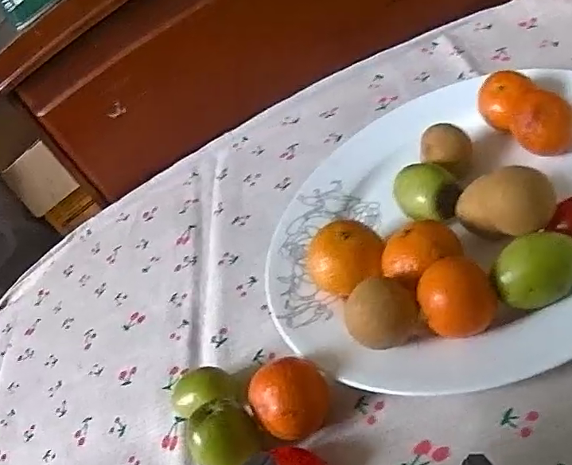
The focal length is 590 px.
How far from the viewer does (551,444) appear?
16.8 cm

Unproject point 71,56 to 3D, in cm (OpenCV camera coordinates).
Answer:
(-16.3, -13.6, 41.6)

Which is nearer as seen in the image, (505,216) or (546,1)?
(505,216)

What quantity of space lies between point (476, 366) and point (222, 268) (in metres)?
0.181

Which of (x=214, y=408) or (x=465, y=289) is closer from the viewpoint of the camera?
(x=465, y=289)

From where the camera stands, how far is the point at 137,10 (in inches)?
15.70

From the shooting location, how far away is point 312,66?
1.437 feet

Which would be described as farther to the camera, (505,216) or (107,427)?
(107,427)

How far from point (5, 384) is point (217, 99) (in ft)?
0.875

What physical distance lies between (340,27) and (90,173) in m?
0.233

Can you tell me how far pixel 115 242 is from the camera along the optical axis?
1.482 feet

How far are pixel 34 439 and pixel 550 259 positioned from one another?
310 mm

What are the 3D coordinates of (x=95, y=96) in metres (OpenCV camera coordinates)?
(-0.149, -0.108, 0.440)

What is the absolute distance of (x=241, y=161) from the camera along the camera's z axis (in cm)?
42.6

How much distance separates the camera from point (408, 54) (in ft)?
1.352

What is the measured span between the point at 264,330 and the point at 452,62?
0.223 m

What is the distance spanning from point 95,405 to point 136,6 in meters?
0.271

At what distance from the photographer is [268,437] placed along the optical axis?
22.8cm

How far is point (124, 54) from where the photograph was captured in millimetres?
420

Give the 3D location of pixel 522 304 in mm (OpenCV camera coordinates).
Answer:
(83, 24, 197)

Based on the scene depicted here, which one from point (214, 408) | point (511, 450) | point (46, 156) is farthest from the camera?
point (46, 156)

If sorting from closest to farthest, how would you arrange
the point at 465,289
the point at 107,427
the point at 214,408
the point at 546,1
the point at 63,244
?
the point at 465,289
the point at 214,408
the point at 107,427
the point at 546,1
the point at 63,244

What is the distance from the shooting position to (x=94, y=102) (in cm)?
44.3
